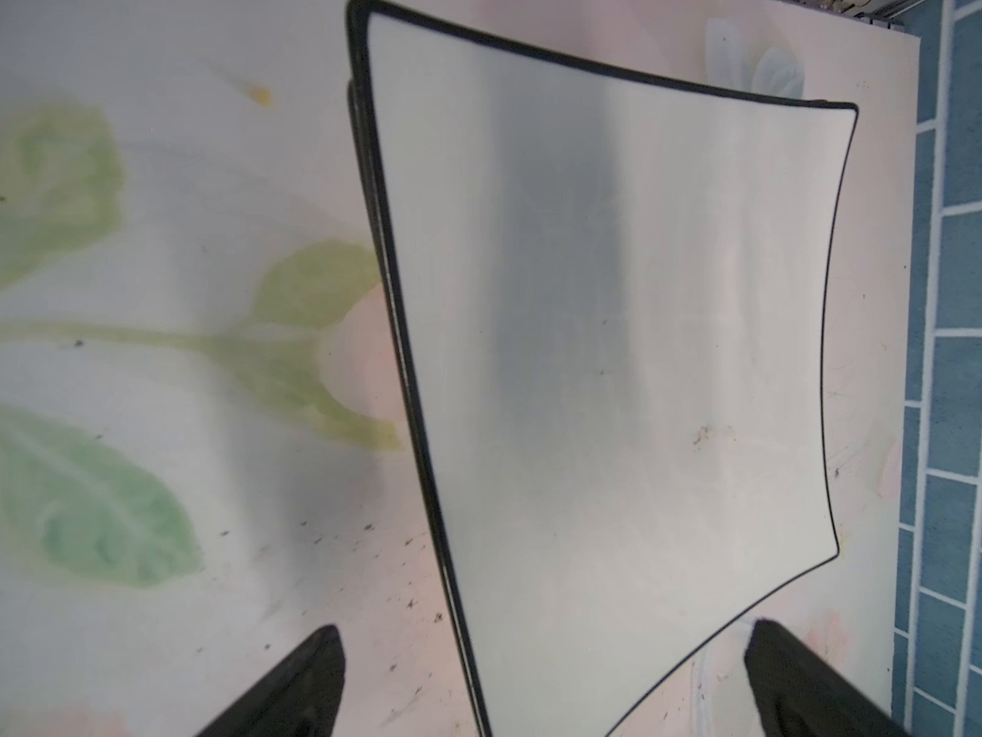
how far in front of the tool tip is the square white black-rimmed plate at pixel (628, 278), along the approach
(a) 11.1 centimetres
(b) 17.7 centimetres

a

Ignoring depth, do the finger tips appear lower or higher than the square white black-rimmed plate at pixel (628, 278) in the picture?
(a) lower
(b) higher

a

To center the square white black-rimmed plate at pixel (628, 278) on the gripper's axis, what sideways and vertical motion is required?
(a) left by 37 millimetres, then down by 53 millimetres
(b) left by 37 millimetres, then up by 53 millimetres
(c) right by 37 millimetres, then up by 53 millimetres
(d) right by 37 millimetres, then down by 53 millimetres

c

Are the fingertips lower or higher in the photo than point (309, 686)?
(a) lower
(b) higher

b

